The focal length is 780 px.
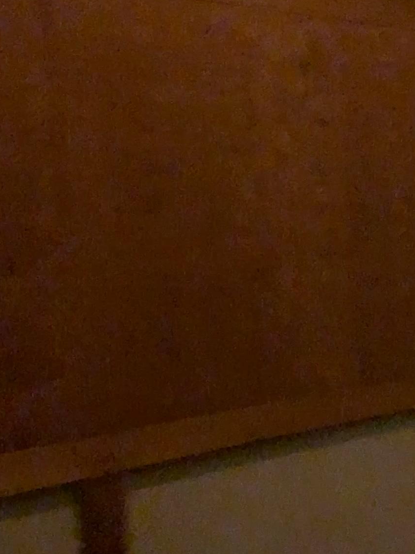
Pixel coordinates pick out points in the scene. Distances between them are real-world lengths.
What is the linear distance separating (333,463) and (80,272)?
1015 millimetres

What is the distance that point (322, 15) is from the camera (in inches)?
92.1

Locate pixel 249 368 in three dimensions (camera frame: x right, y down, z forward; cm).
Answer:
(12, 26, 220)

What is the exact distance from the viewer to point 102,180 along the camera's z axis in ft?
6.50

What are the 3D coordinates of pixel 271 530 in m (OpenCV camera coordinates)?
(0.19, 0.74, 2.28)

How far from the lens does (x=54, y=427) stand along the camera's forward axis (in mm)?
1916

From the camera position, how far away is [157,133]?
2060mm

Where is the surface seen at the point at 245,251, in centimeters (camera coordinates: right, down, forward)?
(11, -7, 220)

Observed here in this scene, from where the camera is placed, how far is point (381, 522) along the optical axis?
2496mm

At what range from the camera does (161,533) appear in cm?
210

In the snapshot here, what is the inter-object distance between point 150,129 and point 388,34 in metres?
0.94

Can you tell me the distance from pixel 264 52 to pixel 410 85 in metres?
0.59

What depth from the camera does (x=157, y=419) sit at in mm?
2063

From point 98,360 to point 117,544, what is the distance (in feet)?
1.57

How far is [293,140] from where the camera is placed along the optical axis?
7.50ft

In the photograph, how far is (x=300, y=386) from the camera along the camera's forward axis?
2298 mm

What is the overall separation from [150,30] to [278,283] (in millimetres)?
782
